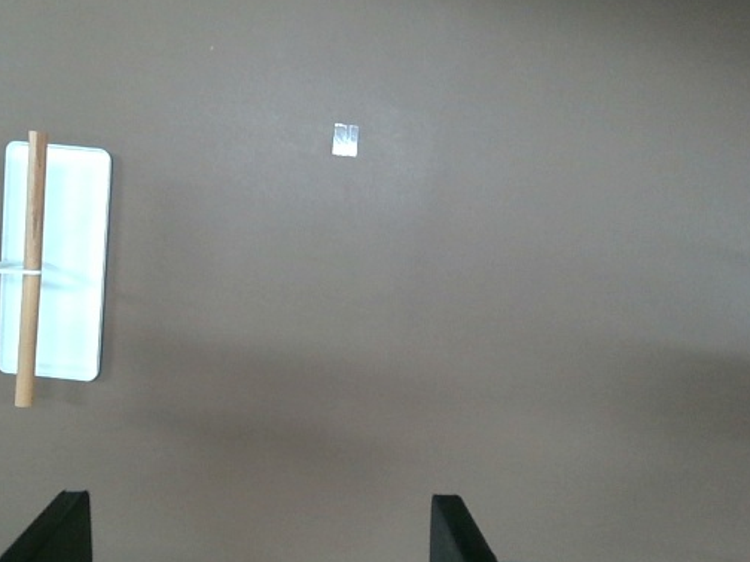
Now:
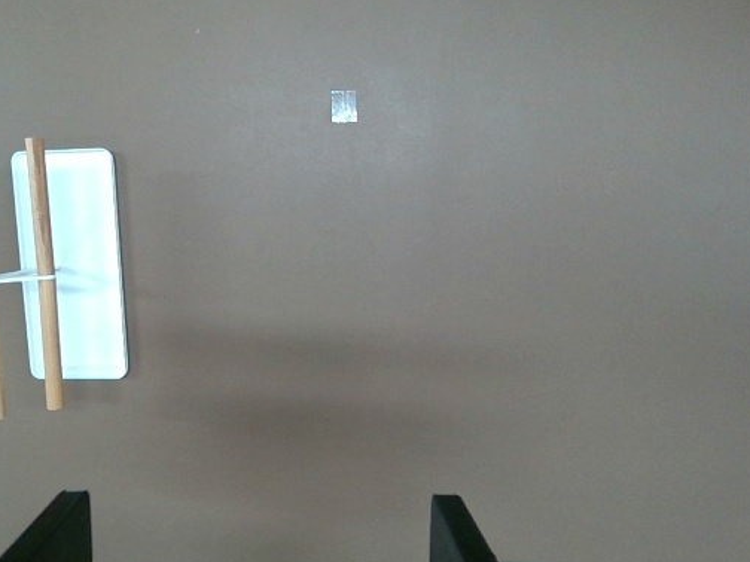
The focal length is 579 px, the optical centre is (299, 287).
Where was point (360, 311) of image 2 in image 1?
[338, 339]
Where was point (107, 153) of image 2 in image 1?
[106, 155]
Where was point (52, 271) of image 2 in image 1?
[39, 266]
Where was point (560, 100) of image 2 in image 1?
[548, 160]
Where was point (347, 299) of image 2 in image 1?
[327, 326]
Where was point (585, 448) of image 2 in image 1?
[538, 494]
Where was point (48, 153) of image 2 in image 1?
[49, 148]
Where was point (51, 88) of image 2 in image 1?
[57, 83]
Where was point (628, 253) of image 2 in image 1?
[597, 312]
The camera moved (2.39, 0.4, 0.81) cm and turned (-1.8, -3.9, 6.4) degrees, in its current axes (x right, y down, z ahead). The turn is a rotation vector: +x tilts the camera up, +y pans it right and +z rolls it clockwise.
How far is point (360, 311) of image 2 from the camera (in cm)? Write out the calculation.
In image 1: (338, 339)
Lens distortion: small
Corrected for the turn = (338, 339) rotated by (1.8, 3.9, -6.4) degrees = (382, 314)
Shift in x = 382 - 360 = 22 px
Pixels from centre = 382 - 299 = 83 px
Depth = (focal length * move right - pixels from centre * move ahead) / shift = (579 * 2.39 - 83 * 0.81) / 22 = (1383.81 - 67.23) / 22 = 1316.58 / 22 = 59.8 cm
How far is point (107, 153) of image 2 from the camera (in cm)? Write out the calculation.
In image 1: (106, 155)
Lens distortion: small
Corrected for the turn = (106, 155) rotated by (1.8, 3.9, -6.4) degrees = (133, 159)
Shift in x = 133 - 107 = 26 px
Pixels from centre = 133 - 299 = -166 px
Depth = (focal length * move right - pixels from centre * move ahead) / shift = (579 * 2.39 - (-166) * 0.81) / 26 = (1383.81 - (-134.46)) / 26 = 1518.27 / 26 = 58.4 cm
